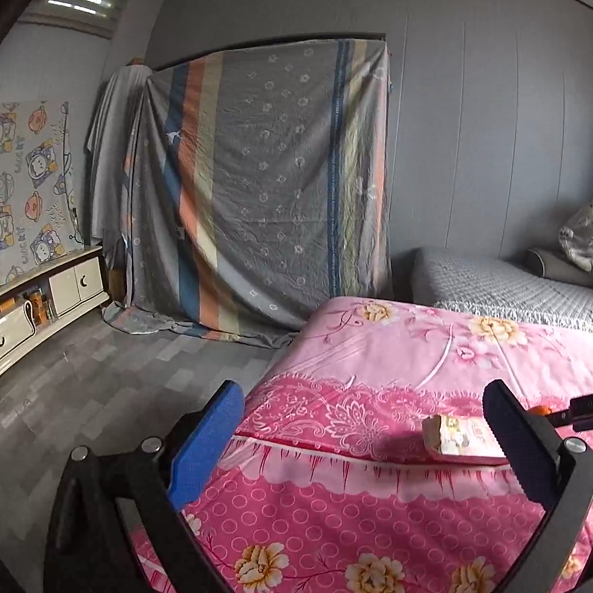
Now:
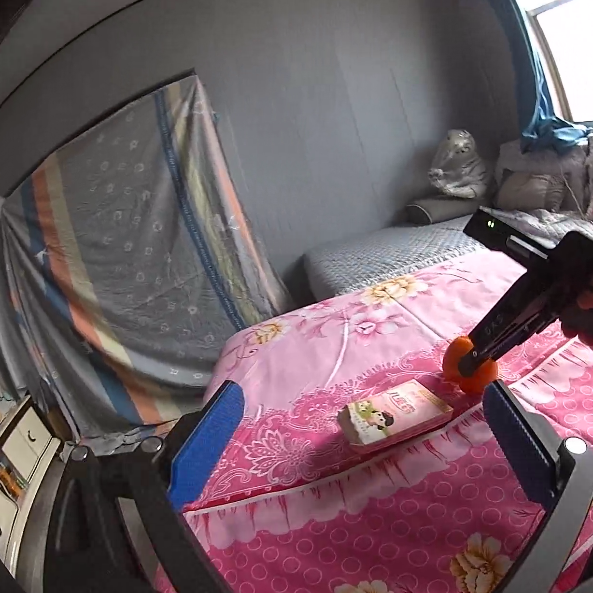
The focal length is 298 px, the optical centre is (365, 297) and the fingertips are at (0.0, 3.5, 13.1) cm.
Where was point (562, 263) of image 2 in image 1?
out of view
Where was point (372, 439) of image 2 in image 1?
[448, 451]
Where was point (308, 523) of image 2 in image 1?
[362, 493]
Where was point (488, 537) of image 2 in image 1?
[489, 564]
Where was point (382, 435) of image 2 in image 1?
[456, 452]
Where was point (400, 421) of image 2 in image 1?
[472, 447]
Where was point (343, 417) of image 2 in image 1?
[431, 423]
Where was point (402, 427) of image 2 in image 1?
[472, 452]
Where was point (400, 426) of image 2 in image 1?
[471, 451]
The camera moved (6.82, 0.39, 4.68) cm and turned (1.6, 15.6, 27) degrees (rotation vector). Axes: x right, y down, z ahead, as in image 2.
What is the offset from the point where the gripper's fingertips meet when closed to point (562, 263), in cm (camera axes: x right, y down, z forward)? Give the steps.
In image 1: out of view, so can't triangulate
Depth ≈ 16.5 cm
Right of the camera ≈ 13.1 cm
Down from the camera ≈ -2.3 cm
From the fingertips = (right, down, depth) - fingertips = (13.1, -2.3, 16.5) - (0.0, 3.5, 13.1) = (13.1, -5.8, 3.4) cm
Between the fingers? no
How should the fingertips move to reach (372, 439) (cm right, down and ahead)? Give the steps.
In image 1: (448, 451)
Lens distortion: too large to triangulate
Depth ≈ 22.7 cm
Right of the camera ≈ 0.6 cm
Down from the camera ≈ 11.8 cm
From the fingertips = (right, down, depth) - fingertips = (0.6, 11.8, 22.7) - (0.0, 3.5, 13.1) = (0.6, 8.3, 9.6) cm
Between the fingers? no
